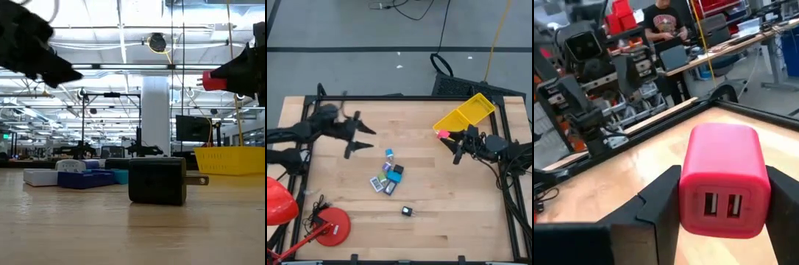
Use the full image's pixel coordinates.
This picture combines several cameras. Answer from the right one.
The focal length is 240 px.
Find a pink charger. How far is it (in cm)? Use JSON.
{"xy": [725, 179], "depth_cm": 8.0}
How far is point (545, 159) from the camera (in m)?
2.845
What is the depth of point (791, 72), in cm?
336.1
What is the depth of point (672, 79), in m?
2.626
